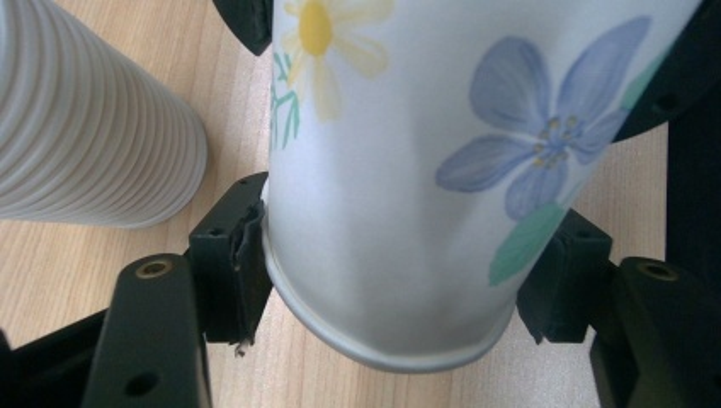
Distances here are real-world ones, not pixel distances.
As the crow flies, the point at (373,381) to the point at (412,238) is 129 millimeters.
As the crow flies, the cup at (400,170) to the point at (533,301) is 57 millimeters.
As the crow flies, the point at (454,119) to the point at (51,33) is 119 millimeters.
As the crow flies, the point at (301,226) to the point at (628,162) is 182 millimeters.
In this image, the depth of the cup at (400,170) is roughly 51 millimeters.
